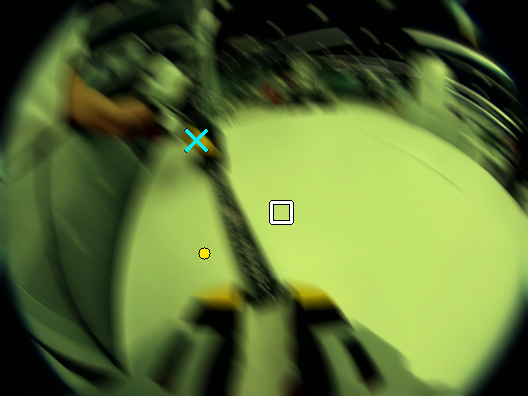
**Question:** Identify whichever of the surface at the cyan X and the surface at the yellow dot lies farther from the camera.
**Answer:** The surface at the cyan X, by depth.

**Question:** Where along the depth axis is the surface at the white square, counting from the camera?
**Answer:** The depth is 20.0 centimetres.

